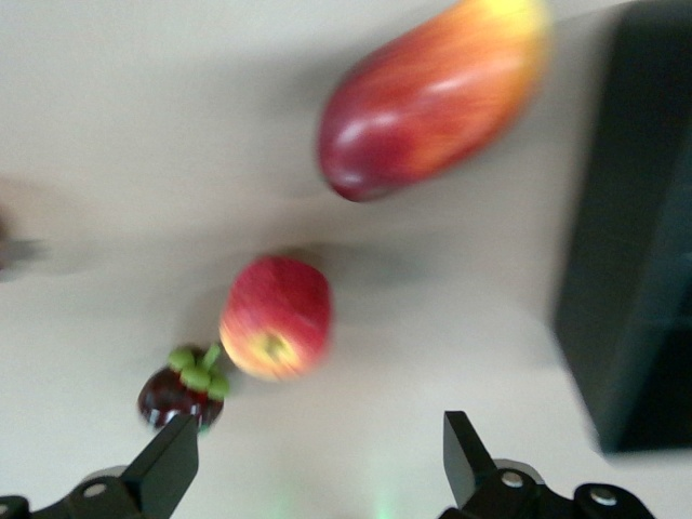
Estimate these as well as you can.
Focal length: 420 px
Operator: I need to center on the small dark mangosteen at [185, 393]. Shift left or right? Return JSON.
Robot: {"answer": "left"}
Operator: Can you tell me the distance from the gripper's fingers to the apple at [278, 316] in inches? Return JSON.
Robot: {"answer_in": 3.3}
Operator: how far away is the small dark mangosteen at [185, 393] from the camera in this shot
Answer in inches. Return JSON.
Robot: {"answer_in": 12.0}
